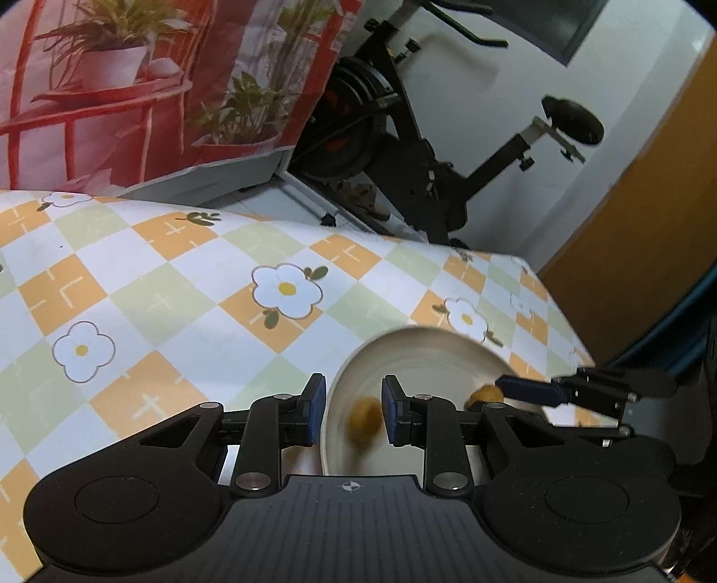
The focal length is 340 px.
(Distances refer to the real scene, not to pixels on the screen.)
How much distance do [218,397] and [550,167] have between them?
130.2 cm

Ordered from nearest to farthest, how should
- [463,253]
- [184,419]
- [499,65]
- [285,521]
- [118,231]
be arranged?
[285,521] < [184,419] < [118,231] < [463,253] < [499,65]

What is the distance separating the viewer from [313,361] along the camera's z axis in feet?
0.720

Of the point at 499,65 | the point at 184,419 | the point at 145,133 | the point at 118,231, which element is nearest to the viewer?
the point at 184,419

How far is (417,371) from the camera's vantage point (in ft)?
0.777

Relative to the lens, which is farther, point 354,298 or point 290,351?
point 354,298

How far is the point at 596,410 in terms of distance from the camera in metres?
0.181

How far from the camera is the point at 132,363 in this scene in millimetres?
163

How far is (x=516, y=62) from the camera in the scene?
0.878 m

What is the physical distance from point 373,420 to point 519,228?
49.69 inches

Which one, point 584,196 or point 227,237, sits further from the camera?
point 584,196

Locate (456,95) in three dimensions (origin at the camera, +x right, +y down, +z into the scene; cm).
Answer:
(40.2, -78.9, 105.5)

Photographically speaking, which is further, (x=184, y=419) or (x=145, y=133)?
(x=145, y=133)

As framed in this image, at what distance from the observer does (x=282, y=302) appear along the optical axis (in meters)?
0.242

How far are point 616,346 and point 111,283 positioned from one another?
3.159ft

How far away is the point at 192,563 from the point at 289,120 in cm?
111.7

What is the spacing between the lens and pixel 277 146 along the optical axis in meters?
1.000

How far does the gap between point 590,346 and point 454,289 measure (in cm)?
62.2

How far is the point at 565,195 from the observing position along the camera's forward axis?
3.411ft

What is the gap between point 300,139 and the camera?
3.755 ft

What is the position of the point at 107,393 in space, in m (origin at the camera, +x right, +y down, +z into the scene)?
(-0.134, 0.050, 0.144)

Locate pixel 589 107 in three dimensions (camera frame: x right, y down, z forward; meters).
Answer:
(0.855, -0.698, 0.818)

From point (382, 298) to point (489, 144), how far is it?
1.107 metres
